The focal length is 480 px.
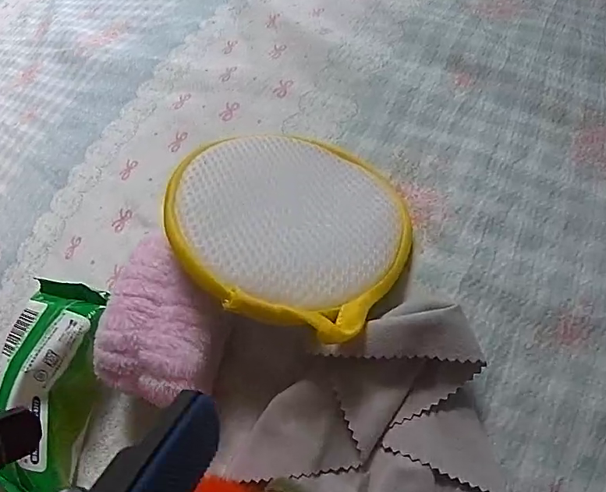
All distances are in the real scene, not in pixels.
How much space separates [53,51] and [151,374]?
1.381 ft

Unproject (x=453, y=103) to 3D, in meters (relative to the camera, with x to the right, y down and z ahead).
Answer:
(0.084, -0.084, 0.259)

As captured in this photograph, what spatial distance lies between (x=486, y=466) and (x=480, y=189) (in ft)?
0.432

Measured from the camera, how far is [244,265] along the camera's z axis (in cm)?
17.9

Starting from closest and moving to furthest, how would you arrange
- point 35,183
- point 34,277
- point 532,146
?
1. point 532,146
2. point 34,277
3. point 35,183

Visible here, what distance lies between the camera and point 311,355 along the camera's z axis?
197 millimetres

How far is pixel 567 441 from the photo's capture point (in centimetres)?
15.2

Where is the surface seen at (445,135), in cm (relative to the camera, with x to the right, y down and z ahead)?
(7.5, -6.1, 24.7)

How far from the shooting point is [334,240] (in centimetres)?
19.3

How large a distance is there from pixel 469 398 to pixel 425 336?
34 mm

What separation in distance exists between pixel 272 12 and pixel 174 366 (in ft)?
0.966

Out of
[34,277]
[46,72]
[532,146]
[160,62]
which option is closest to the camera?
[532,146]

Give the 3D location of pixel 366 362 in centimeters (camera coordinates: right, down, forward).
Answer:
(2.3, 4.4, 17.6)

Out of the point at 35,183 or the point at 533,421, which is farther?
the point at 35,183

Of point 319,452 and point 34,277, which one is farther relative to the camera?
point 34,277

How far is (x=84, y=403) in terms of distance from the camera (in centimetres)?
20.5

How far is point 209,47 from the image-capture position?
0.350 m

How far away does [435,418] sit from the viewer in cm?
17.0

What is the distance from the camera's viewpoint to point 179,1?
0.415 m

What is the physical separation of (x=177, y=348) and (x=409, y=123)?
17.2 cm

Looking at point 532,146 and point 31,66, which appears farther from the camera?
point 31,66

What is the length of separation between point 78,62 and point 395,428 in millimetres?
418

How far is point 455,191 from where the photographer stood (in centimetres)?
22.6
